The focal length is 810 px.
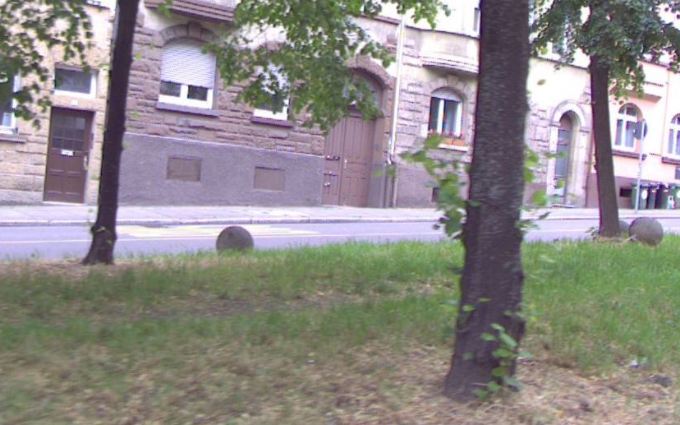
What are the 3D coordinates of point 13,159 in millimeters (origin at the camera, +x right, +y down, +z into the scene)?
(-7247, -1131, 17097)

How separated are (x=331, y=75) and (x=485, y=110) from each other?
425cm

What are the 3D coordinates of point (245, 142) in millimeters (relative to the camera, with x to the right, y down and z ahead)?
(-2463, -1724, 20700)

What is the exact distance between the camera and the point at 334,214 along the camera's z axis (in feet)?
63.2

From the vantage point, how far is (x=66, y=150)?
1809 centimetres

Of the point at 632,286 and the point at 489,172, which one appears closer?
the point at 489,172

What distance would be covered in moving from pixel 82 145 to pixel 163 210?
3.02 meters

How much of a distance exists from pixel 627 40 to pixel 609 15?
17.0 inches

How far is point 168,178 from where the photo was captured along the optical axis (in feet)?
64.0

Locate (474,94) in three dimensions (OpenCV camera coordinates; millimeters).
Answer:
(699, -609, 4466)

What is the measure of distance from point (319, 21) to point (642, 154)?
27.3m

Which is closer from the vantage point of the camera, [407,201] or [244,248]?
[244,248]

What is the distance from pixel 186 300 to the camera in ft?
21.1

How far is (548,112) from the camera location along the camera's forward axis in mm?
28217

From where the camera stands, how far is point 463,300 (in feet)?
14.1

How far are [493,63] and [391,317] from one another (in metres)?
2.16

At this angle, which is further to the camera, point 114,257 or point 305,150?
point 305,150

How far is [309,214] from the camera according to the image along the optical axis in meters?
19.2

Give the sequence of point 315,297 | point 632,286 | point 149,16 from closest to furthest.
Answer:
point 315,297, point 632,286, point 149,16

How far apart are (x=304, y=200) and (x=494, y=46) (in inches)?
685

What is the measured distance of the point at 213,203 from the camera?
749 inches

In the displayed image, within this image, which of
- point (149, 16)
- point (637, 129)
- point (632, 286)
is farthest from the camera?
point (637, 129)

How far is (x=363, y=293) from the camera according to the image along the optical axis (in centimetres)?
673
